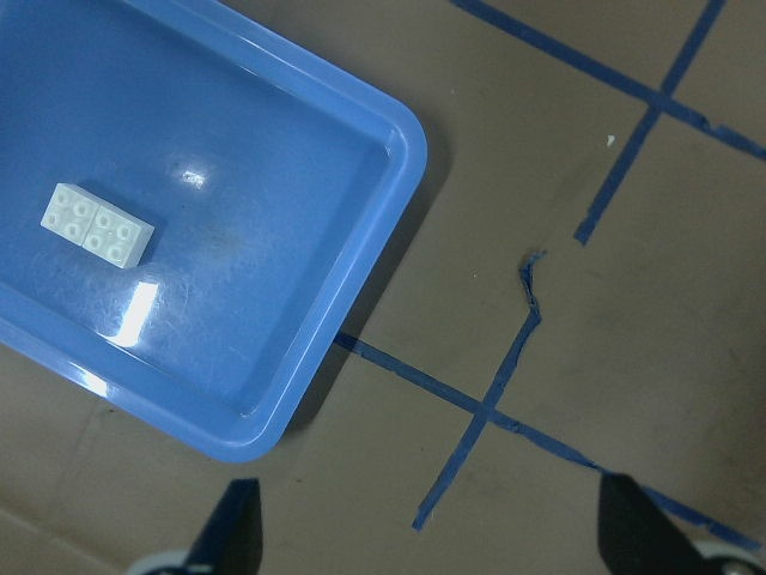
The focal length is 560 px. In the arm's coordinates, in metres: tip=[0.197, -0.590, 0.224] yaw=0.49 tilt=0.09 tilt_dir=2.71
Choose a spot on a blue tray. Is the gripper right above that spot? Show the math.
Blue tray: at (272, 168)
Spot straight below the gripper: (421, 356)
Offset right in the picture: about -0.101 m
Offset up in the picture: about 0.132 m
Picture right, in the arm's axes = (cos(yaw), sin(yaw)) = (cos(0.49), sin(0.49)) = (0.882, 0.471)
Picture up, in the arm's axes = (-sin(yaw), cos(yaw)) = (-0.471, 0.882)
Move = offset right * picture right + offset up * picture up = -0.101 * (0.882, 0.471) + 0.132 * (-0.471, 0.882) = (-0.151, 0.069) m
Goal = tip + move = (0.197, -0.590) + (-0.151, 0.069) = (0.046, -0.521) m
Distance to move = sqrt((-0.151)^2 + 0.069^2) = 0.166 m
Lined up (within 0.02 m)? 0.166 >= 0.02, so no
